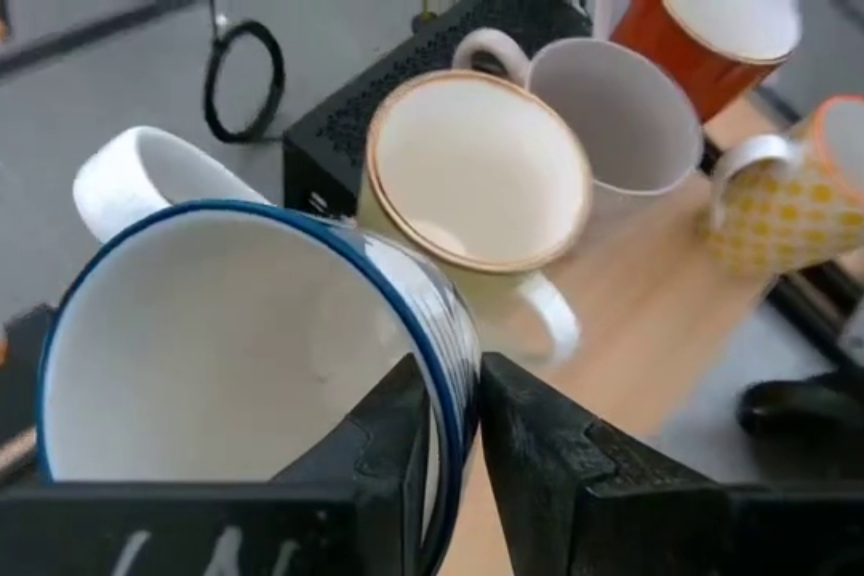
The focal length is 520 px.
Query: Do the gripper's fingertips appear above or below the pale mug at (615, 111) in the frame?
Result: below
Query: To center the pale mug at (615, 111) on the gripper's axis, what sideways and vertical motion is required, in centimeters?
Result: right by 10.5, up by 5.3
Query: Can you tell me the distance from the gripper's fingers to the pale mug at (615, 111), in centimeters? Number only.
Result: 24.1
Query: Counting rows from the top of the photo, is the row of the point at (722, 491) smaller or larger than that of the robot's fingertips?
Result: larger
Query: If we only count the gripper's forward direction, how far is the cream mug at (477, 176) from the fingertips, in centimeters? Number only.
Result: 11.2
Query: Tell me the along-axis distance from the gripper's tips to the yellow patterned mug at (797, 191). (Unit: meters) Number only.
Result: 0.200
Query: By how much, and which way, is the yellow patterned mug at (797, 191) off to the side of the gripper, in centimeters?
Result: right by 21.1
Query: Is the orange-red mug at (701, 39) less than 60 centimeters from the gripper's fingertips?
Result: yes
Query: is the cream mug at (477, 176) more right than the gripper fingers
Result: yes
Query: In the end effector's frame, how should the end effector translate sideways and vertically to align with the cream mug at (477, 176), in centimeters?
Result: right by 1.7, up by 2.8
